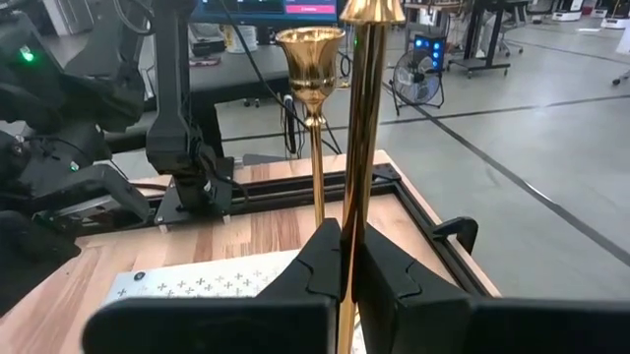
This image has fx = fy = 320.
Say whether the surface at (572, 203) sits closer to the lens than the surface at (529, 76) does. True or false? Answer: true
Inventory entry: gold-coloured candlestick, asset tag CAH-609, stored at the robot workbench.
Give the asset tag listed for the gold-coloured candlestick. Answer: CAH-609
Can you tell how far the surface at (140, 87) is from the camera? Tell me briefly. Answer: Around 35 centimeters.
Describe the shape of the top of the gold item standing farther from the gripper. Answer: A flared, cup-like shape
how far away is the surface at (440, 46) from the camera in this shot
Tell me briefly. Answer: 372 centimeters.
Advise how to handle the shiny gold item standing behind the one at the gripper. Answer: Grip it gently by its slender stem and keep it upright so it doesn't tip or get scratched.
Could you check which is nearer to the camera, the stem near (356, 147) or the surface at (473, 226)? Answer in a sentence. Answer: It's the stem near (356, 147).
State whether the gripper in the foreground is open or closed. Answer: Closed around a gold stem
